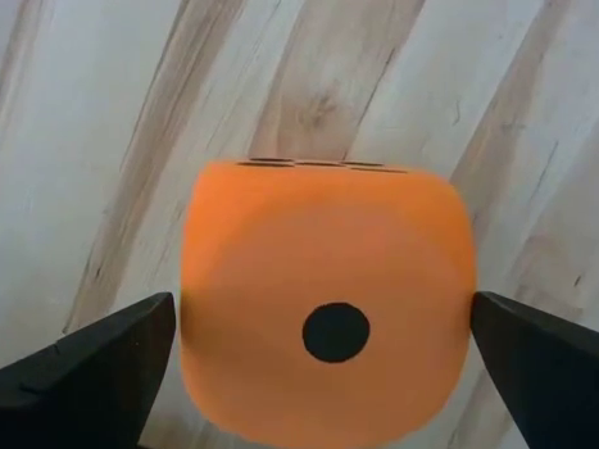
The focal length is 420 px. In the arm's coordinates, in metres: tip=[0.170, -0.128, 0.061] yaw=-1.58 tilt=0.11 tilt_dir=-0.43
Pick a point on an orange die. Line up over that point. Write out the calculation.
Orange die: pixel (327, 262)
Where the gripper would land: (325, 306)
Error right in the picture ≈ 0.000 m
Error up in the picture ≈ 0.014 m
Picture right, in the arm's axes = (cos(yaw), sin(yaw)) = (cos(-1.58), sin(-1.58)) = (-0.009, -1.000)
Picture up, in the arm's axes = (-sin(yaw), cos(yaw)) = (1.000, -0.009)
Move = error right · picture right + error up · picture up = 0.000 · (-0.009, -1.000) + 0.014 · (1.000, -0.009) = (0.014, 0.000) m
Goal = tip + move = (0.170, -0.128) + (0.014, 0.000) = (0.184, -0.128) m
Distance to move = √(0.014² + 0.000²) = 0.014 m
Lined up already (within 0.02 m)? 0.014 < 0.02, so yes
